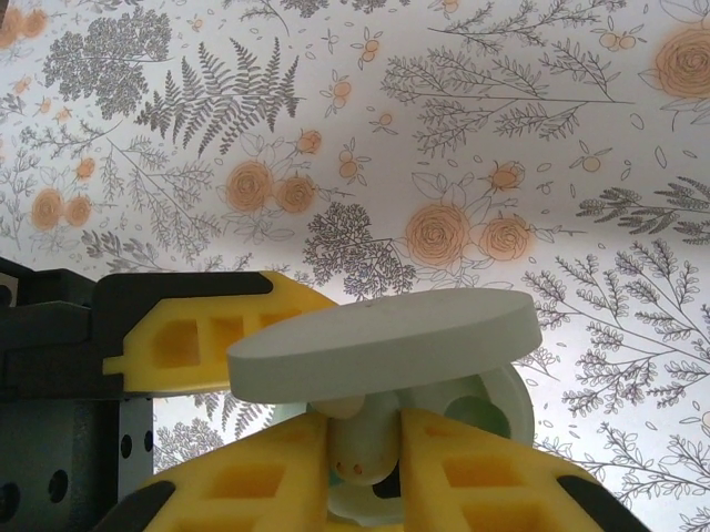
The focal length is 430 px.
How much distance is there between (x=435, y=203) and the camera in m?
0.279

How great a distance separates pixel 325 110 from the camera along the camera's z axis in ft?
1.030

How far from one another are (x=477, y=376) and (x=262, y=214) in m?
0.252

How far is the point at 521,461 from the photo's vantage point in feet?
0.221

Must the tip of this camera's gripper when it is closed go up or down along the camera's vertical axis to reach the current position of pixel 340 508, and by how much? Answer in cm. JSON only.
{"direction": "down", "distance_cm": 1.8}

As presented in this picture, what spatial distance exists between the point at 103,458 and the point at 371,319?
0.089m

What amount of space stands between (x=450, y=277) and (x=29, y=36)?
19.39 inches

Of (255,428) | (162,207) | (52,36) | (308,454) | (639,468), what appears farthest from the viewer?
(52,36)

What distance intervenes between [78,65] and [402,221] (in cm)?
36.0

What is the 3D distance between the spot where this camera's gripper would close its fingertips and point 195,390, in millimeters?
41

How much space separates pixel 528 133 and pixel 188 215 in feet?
0.836

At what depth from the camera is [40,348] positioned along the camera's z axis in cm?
8.7

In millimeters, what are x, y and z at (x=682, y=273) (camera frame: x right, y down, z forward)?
(174, 4, 230)

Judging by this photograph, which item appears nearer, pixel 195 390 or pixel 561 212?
pixel 195 390

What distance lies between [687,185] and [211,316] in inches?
10.18

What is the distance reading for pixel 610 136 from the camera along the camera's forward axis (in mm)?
250

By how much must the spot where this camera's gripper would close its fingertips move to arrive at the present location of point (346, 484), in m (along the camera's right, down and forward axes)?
(-0.004, 0.012, 0.001)

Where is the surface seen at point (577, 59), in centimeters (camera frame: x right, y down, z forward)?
(13.4, -12.6, 26.2)

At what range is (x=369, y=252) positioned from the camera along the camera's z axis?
0.947 feet

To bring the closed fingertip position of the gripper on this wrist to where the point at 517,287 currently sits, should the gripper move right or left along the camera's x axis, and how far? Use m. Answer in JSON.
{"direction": "right", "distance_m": 0.093}

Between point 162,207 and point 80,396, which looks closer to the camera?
point 80,396

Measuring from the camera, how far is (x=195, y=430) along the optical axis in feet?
1.031

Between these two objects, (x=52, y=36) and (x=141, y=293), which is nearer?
(x=141, y=293)

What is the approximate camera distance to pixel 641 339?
23.2 cm

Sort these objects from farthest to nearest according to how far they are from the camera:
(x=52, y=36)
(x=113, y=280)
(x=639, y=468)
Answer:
1. (x=52, y=36)
2. (x=639, y=468)
3. (x=113, y=280)

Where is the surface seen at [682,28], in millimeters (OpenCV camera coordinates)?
(185, -136, 245)

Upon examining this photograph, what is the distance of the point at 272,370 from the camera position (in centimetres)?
6.9
